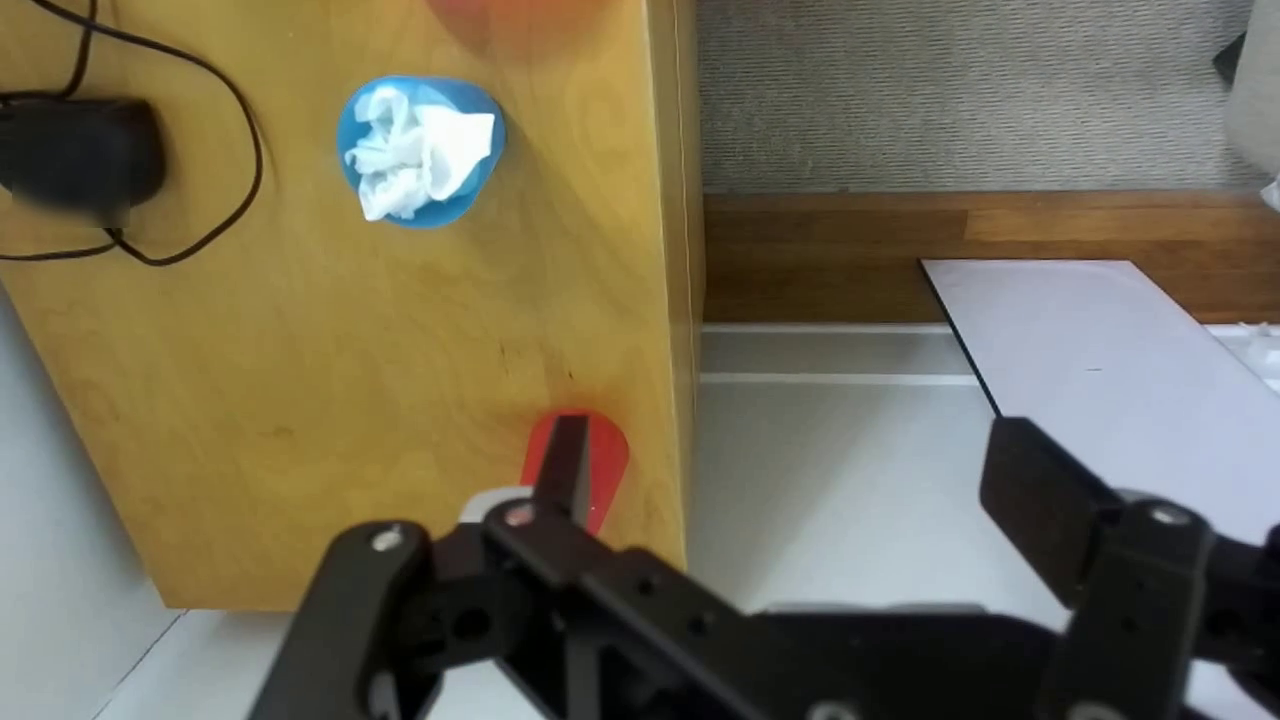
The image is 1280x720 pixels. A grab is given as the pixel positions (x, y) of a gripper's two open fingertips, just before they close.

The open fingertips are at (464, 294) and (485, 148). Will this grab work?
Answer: No

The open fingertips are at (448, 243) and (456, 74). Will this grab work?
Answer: Yes

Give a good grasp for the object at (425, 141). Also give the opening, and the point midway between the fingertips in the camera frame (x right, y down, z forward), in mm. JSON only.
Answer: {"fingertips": [[383, 62], [413, 231]], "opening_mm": 87, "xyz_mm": [-128, -110, 384]}

